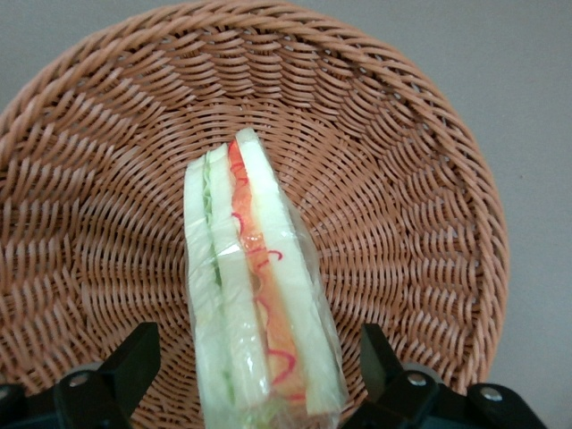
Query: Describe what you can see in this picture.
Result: A wrapped sandwich with white bread and a reddish-orange filling lies in a round, brown woven basket. The basket sits on a plain grey surface. Two black gripper fingers reach in from the bottom edge of the view.
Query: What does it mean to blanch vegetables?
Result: Boil them briefly, then cool them in ice water.
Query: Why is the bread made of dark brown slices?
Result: It isn't; the bread is white.
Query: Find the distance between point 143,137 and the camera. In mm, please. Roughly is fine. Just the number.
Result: 216
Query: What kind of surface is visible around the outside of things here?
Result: It is a plain grey surface.
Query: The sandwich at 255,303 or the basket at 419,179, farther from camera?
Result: basket
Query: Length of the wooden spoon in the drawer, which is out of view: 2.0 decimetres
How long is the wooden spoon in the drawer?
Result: The wooden spoon in the drawer is 2.0 decimetres long.
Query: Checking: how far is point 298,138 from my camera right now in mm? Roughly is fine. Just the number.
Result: 219
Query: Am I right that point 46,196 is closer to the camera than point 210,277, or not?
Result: no
